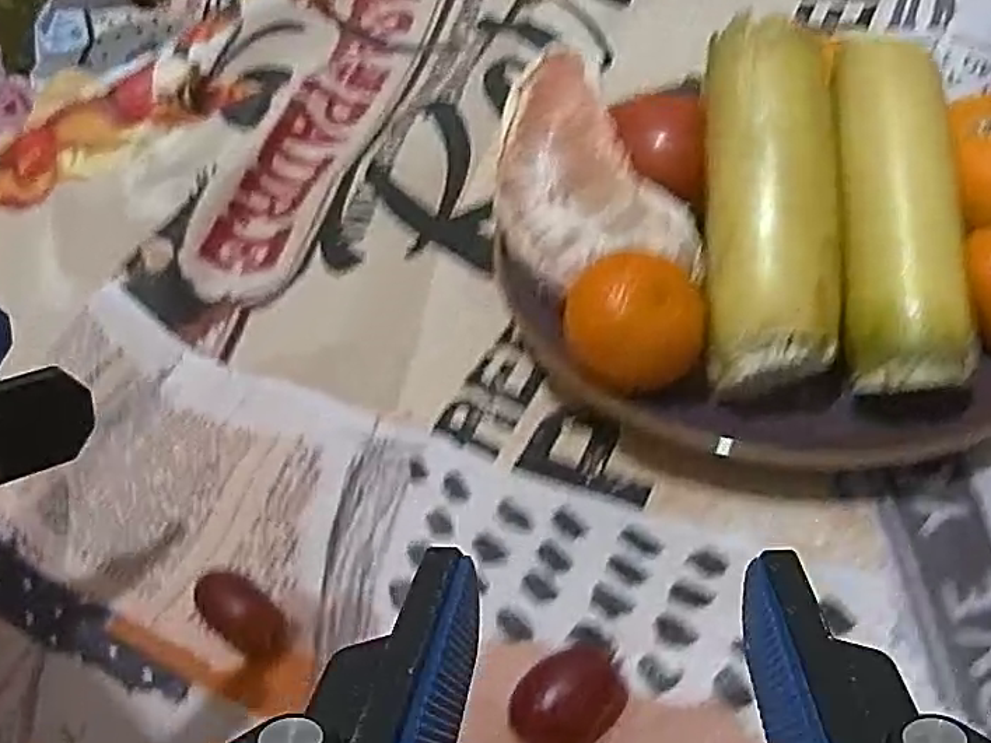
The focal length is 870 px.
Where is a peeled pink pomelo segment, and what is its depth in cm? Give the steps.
Pixel: (570, 195)
Endpoints: (507, 246), (629, 160)
Span in pixels = √((629 − 507)² + (246 − 160)²) = 149 px
True span ≈ 4.5 cm
Depth = focal length × true span ÷ span in pixels = 870 × 4.5 ÷ 149 = 26.3 cm
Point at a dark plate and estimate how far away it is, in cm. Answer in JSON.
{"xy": [811, 428], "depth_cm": 22.0}
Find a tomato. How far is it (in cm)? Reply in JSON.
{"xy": [664, 132], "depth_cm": 26.3}
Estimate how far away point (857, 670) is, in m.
0.091
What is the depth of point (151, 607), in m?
0.225
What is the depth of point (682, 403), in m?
0.227
